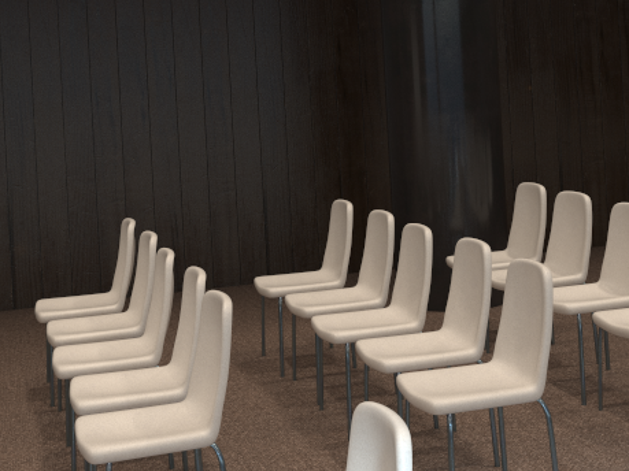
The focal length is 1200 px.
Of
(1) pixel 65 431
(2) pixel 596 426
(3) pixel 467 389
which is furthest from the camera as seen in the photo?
(1) pixel 65 431

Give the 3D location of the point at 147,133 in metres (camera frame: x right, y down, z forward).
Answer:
(-1.27, -0.78, 9.15)

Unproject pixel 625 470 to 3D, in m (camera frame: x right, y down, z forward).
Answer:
(1.25, 0.93, 5.04)

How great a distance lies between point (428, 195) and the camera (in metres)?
8.06

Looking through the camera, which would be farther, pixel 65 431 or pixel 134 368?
pixel 65 431

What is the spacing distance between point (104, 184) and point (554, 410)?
14.4 feet

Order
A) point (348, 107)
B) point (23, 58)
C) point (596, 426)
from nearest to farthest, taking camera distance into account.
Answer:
point (596, 426) → point (23, 58) → point (348, 107)

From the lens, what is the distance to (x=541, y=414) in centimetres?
583

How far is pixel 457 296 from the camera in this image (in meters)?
5.46

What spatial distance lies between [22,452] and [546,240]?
5.61 m

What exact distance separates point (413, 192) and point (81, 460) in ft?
10.9

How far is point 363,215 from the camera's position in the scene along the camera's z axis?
9710 millimetres

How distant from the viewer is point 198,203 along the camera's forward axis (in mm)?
9329

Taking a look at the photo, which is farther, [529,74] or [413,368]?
[529,74]

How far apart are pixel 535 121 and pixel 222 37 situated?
275 centimetres

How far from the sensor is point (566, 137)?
10.1 meters

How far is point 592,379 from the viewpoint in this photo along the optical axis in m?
6.35

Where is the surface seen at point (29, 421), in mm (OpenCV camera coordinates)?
(-1419, 906, 6214)

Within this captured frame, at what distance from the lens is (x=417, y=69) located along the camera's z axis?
7.95m

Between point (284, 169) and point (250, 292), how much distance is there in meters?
1.01

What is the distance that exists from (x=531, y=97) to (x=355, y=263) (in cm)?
203

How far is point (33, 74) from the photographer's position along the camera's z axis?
8.86 meters

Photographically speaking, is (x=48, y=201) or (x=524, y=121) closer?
(x=48, y=201)
